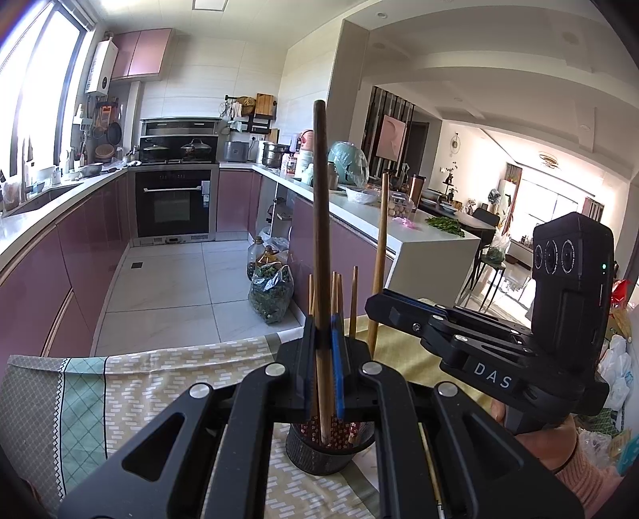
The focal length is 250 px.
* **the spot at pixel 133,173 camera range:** 163 centimetres
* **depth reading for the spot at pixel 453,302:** 116 centimetres
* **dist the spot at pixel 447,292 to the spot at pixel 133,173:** 252 centimetres
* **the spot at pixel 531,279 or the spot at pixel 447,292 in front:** The spot at pixel 447,292
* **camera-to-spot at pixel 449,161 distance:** 428 centimetres
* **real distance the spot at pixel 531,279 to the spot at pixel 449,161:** 283 centimetres
